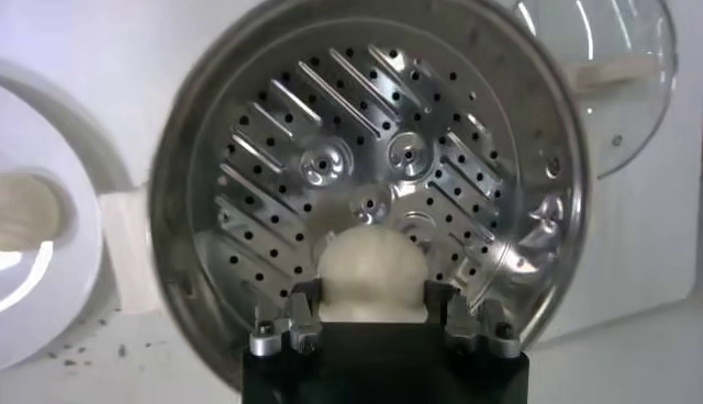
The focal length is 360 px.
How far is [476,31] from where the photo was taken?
0.819 feet

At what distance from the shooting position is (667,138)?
53.1 cm

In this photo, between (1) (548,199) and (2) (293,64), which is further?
(1) (548,199)

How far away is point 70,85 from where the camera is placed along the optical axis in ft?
1.189

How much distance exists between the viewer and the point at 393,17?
26.3 centimetres

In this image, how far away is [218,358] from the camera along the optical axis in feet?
0.738

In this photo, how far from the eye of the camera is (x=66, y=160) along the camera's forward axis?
0.354m

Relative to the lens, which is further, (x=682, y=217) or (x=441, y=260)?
(x=682, y=217)

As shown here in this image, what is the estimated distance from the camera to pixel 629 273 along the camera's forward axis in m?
0.565

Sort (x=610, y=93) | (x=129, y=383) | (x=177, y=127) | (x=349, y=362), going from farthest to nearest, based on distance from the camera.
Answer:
(x=610, y=93) → (x=129, y=383) → (x=177, y=127) → (x=349, y=362)

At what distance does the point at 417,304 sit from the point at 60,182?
373mm

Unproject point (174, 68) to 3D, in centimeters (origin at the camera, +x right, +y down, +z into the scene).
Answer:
(-19.3, -14.3, 37.9)

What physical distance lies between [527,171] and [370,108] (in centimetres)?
14.7

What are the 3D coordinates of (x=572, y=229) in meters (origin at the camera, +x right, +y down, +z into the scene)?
(0.161, 0.020, 0.265)

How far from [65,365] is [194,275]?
306 millimetres

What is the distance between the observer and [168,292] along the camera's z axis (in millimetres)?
207

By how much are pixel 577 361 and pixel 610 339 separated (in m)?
0.080
